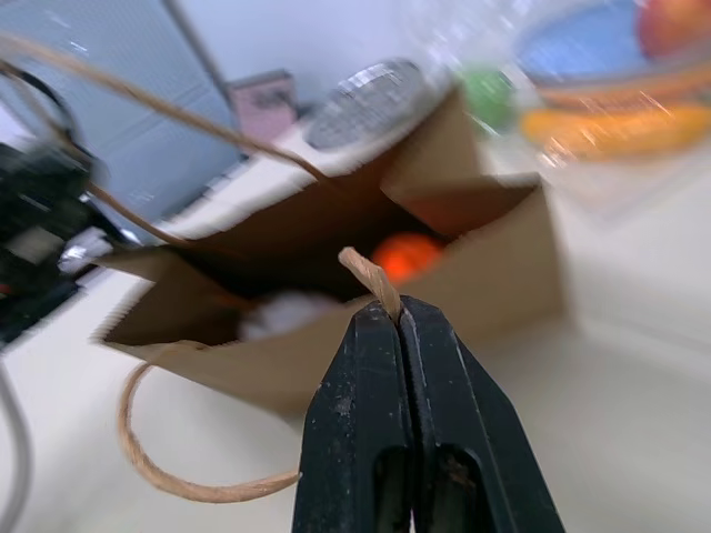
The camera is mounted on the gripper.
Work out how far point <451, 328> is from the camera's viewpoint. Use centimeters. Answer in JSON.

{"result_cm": 8}

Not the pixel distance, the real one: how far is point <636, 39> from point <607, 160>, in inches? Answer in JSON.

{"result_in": 5}

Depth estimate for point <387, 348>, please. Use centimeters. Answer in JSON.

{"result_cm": 7}

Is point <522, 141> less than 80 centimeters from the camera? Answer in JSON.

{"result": true}

